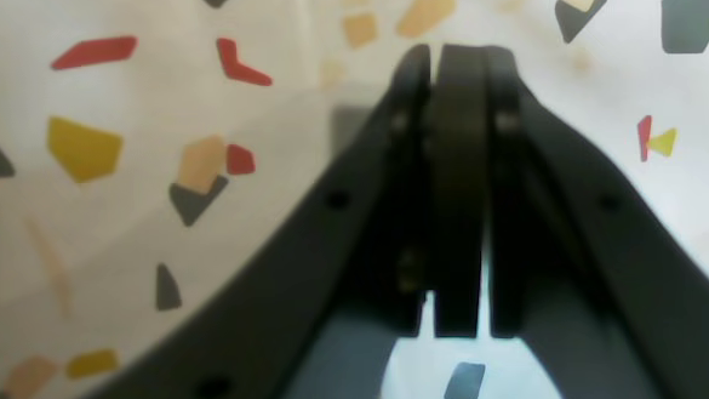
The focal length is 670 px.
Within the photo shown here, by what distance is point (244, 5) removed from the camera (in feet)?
0.415

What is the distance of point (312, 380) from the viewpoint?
67mm

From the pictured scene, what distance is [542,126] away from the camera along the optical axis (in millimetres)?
93

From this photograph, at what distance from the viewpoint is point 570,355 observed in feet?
0.265

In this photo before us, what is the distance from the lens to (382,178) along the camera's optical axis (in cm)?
8.7

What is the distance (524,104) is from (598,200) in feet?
0.080

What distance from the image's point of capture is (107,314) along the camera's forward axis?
14.4cm

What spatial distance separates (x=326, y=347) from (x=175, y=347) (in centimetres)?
1.4

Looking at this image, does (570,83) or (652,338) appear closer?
(652,338)

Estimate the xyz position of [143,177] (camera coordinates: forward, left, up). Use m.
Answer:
(0.136, 0.039, 0.005)

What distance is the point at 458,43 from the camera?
5.04 inches

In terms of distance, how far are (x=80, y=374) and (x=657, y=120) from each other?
0.424ft

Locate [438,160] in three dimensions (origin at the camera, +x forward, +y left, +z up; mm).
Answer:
(87, -11, 5)

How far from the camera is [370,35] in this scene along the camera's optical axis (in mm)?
128

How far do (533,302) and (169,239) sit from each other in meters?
0.077

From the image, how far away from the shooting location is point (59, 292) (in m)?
0.142

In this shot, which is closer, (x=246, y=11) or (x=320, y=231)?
(x=320, y=231)

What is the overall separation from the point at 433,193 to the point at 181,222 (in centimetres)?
6.7

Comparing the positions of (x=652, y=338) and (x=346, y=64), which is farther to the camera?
(x=346, y=64)

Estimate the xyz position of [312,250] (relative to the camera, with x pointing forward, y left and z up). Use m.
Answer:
(0.078, 0.004, -0.006)

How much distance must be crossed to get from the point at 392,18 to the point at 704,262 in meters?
0.088
